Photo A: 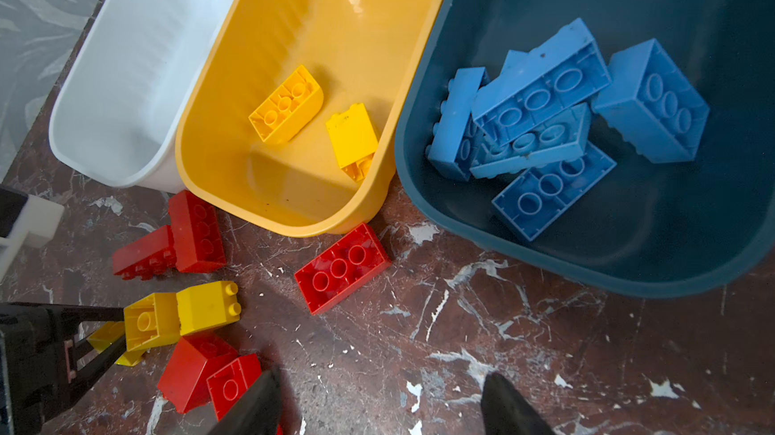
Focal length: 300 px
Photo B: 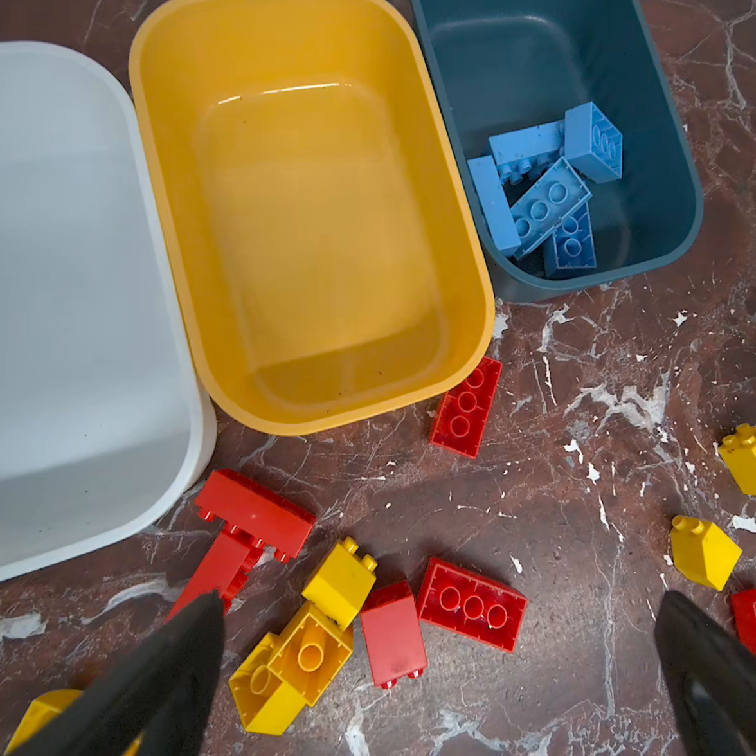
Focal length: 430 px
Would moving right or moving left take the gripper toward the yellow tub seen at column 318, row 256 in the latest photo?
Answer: left
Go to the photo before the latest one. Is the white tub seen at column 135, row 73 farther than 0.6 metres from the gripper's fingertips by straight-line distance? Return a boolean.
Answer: false
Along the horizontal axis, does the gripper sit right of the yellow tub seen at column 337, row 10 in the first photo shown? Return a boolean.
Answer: true
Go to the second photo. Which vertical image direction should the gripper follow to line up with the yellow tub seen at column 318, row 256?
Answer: up
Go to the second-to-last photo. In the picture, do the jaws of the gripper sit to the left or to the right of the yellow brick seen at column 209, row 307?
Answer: right
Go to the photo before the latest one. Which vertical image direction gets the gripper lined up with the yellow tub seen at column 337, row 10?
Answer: up
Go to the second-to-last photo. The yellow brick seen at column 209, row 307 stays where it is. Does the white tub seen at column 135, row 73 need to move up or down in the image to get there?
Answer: down
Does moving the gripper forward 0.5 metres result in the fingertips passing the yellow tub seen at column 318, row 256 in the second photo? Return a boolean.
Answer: true
